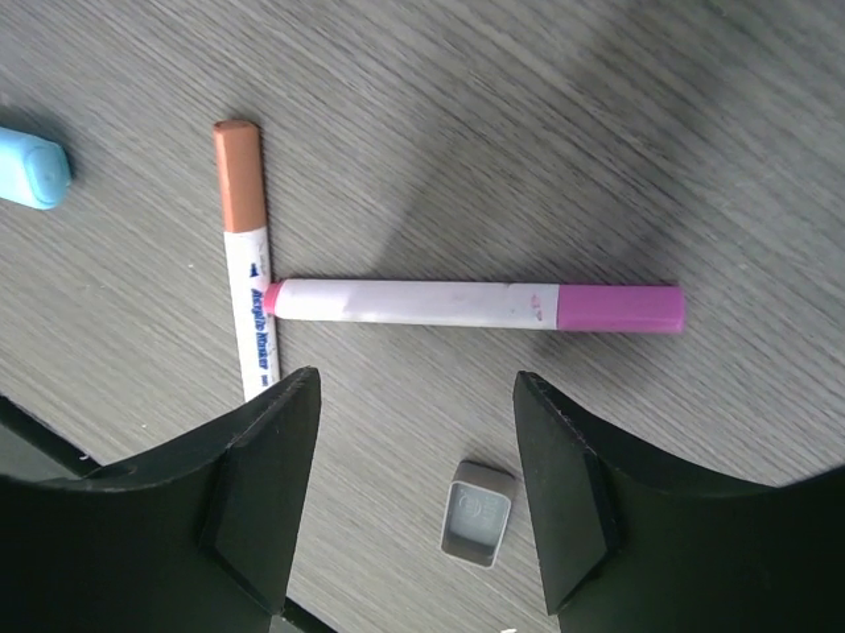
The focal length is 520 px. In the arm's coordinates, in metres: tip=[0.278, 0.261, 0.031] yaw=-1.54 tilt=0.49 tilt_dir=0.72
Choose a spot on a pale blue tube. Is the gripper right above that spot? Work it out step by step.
Pale blue tube: pixel (33, 164)
Spot straight below the gripper: (434, 345)
Error right in the picture ~ -0.127 m
Error up in the picture ~ 0.051 m
Picture right, in the arm's axes = (cos(yaw), sin(yaw)) = (cos(-1.54), sin(-1.54)) = (0.031, -1.000)
Picture up, in the arm's axes = (-sin(yaw), cos(yaw)) = (1.000, 0.031)
Move = error right * picture right + error up * picture up = -0.127 * (0.031, -1.000) + 0.051 * (1.000, 0.031) = (0.047, 0.129) m
Goal = tip + move = (0.278, 0.261) + (0.047, 0.129) = (0.325, 0.390) m
Length of the move = sqrt(0.047**2 + 0.129**2) = 0.137 m
Lined up (within 0.02 m)? 0.137 >= 0.02, so no
